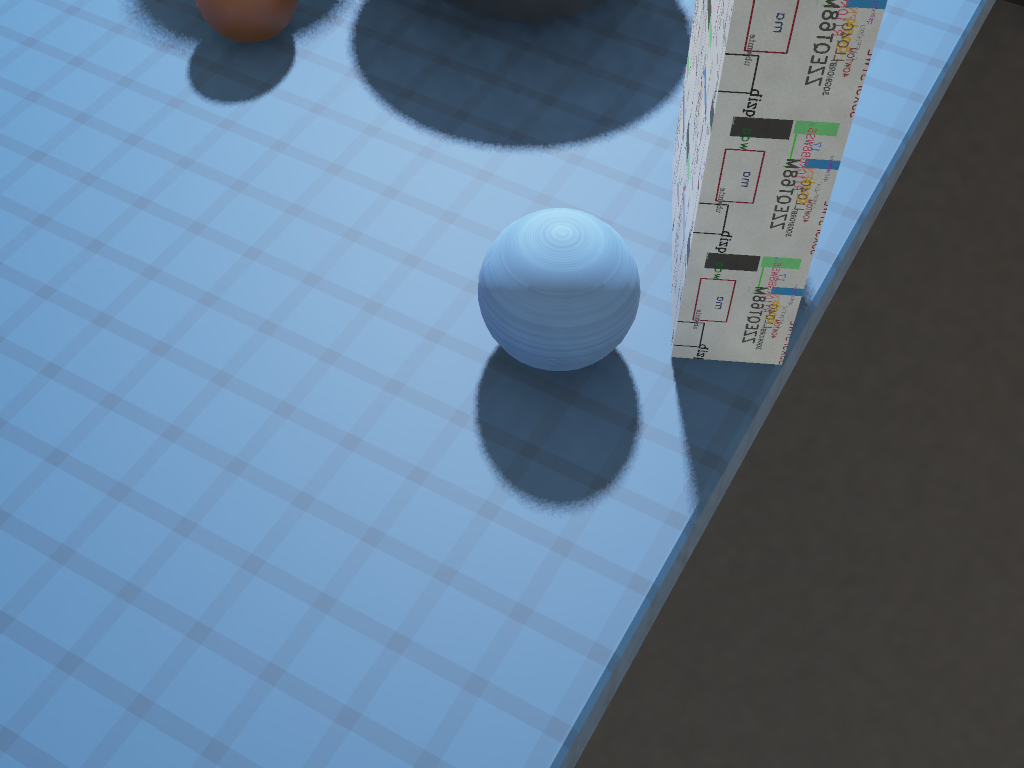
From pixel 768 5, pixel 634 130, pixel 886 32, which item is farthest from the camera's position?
pixel 886 32

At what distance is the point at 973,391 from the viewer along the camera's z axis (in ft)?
4.17

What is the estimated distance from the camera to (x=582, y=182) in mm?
477

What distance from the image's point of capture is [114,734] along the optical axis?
34.1cm

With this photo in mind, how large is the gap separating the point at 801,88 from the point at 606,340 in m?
0.10

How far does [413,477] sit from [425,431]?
0.059 ft

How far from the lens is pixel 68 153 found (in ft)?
1.59

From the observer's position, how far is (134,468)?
39.5cm

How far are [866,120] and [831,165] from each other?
16.5 centimetres

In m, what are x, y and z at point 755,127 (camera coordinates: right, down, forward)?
(0.067, -0.071, 0.343)

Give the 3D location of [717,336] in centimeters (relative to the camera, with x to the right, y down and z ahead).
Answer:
(6.8, -1.6, 41.3)

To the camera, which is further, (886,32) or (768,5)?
(886,32)

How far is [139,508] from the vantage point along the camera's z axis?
386mm

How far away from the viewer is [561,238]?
38.5 centimetres

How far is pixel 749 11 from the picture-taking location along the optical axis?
12.35 inches

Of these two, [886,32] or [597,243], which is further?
[886,32]

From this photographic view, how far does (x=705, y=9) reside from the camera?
389 mm

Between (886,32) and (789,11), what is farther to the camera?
(886,32)

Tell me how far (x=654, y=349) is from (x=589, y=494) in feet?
0.21

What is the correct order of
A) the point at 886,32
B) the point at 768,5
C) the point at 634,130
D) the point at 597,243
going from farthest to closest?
the point at 886,32 > the point at 634,130 > the point at 597,243 > the point at 768,5

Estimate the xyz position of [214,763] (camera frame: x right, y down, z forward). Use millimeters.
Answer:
(-80, 102, 336)

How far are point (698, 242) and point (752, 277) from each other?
2.3 cm

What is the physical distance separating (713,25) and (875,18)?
2.32 inches
